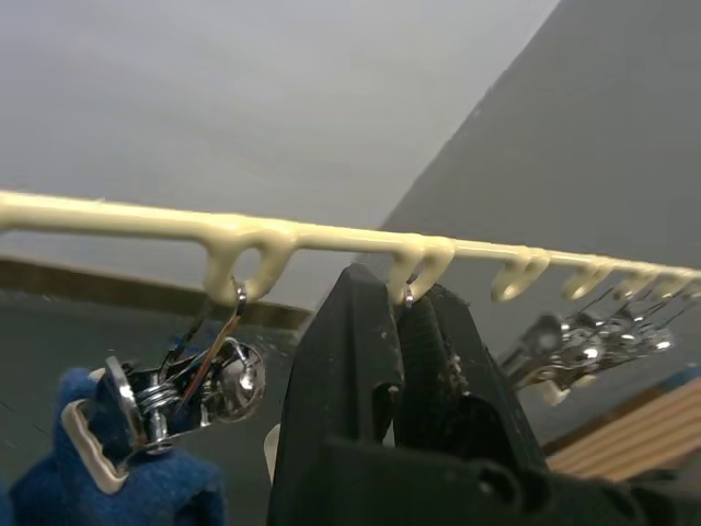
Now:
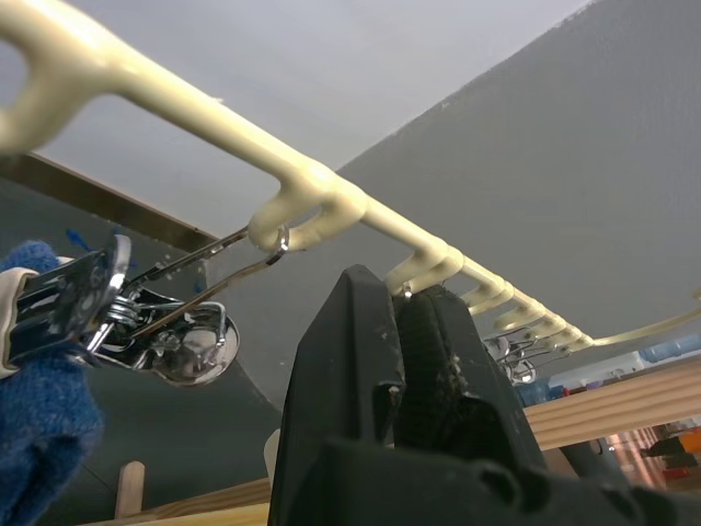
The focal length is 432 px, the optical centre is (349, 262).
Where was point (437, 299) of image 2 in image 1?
on the gripper
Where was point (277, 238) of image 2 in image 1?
moved
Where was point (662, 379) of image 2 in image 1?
out of view
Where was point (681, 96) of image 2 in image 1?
out of view
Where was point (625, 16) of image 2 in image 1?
out of view
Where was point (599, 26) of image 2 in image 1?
out of view
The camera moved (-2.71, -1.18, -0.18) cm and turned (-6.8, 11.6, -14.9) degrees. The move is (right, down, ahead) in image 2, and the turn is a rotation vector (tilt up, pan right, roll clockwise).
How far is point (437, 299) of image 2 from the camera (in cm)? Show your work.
Same point in image 1: it moves with the camera, so can't triangulate
Depth: about 8.2 cm
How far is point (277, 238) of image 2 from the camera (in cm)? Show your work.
Same point in image 1: it moved, so can't triangulate
Depth: about 8.1 cm
